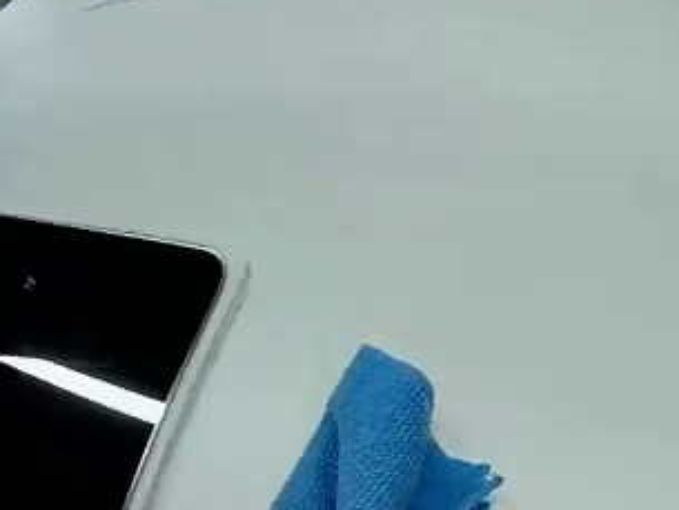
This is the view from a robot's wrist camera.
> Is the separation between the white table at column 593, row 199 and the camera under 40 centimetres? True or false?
true
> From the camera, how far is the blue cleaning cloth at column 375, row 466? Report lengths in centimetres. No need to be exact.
10 centimetres
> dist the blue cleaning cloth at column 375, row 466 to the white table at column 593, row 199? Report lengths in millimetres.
170 millimetres
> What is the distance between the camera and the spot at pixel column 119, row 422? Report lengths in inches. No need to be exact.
6 inches
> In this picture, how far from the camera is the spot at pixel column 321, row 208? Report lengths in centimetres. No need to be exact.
21 centimetres
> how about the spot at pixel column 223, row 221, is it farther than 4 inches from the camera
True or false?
true
